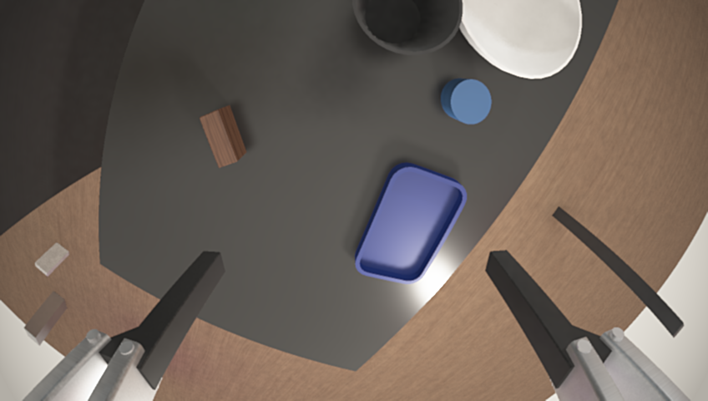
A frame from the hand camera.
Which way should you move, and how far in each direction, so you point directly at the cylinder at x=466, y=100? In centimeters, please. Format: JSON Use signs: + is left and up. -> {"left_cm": -11.4, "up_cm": 6.1}
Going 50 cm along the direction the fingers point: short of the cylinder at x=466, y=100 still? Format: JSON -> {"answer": false}
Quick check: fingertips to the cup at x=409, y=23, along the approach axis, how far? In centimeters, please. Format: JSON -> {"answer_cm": 21.3}
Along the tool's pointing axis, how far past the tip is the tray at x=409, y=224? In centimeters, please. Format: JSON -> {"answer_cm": 23.4}
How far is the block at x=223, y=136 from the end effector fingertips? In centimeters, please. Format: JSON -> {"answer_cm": 22.4}
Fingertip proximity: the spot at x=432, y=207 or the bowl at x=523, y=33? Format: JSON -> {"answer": "spot at x=432, y=207"}
